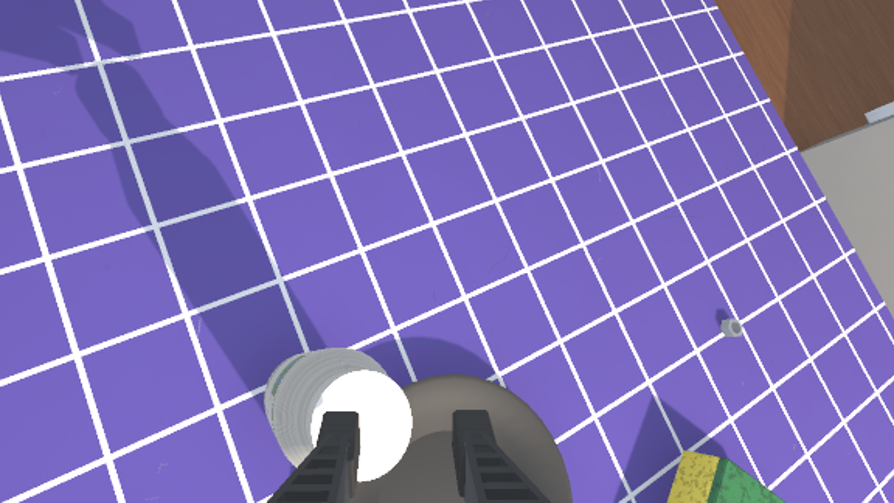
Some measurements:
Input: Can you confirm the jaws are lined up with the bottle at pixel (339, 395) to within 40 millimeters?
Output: Yes.
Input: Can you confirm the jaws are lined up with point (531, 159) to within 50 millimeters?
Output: No.
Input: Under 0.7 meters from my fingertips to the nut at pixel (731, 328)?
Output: Yes.
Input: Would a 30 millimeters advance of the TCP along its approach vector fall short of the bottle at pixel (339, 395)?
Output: No.
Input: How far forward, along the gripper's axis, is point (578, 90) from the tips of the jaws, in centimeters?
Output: 29.1 centimeters.
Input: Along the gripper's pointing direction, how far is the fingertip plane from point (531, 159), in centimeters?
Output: 24.4 centimeters.
